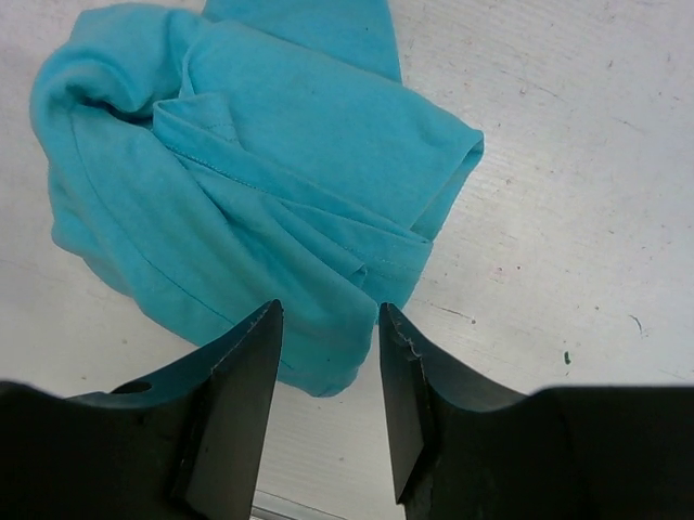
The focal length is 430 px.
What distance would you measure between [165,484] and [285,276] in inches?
4.63

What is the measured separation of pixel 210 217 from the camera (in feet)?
0.540

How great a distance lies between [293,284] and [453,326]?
4.70 inches

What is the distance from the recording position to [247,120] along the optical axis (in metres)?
0.177

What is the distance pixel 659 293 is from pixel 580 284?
4.7 cm

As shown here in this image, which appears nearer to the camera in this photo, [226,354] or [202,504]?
[202,504]

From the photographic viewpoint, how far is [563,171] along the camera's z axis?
236 millimetres

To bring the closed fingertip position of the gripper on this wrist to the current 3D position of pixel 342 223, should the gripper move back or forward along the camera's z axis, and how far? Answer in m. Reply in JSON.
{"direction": "forward", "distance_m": 0.027}

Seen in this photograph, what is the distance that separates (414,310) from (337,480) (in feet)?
0.407

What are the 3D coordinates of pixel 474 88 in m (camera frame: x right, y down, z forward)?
(0.069, -0.097, 0.230)

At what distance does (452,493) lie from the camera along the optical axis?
63mm

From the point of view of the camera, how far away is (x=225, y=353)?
97 mm

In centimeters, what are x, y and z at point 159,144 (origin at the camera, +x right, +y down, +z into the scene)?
(-7.3, -4.8, 16.5)

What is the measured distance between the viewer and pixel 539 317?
0.824 ft

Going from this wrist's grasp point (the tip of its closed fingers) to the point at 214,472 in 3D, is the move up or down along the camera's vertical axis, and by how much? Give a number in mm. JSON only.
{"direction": "down", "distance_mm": 20}

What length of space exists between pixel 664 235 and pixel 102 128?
0.951ft

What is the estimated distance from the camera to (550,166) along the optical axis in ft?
0.774

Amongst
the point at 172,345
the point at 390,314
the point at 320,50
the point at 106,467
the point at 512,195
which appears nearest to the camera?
the point at 106,467

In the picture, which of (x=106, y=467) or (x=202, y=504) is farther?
(x=202, y=504)

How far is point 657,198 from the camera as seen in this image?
237 millimetres

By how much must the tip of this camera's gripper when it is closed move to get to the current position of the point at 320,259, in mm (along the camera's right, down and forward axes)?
(-5, -19, 28)

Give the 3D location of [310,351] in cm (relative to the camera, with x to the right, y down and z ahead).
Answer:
(-1.6, 3.7, 18.6)

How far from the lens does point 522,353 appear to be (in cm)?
25.5

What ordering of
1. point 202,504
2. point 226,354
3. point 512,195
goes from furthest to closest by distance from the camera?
point 512,195
point 226,354
point 202,504

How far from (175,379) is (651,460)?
0.076 meters

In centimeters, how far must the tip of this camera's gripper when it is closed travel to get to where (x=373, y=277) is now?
4.1

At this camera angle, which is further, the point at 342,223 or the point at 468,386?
the point at 342,223
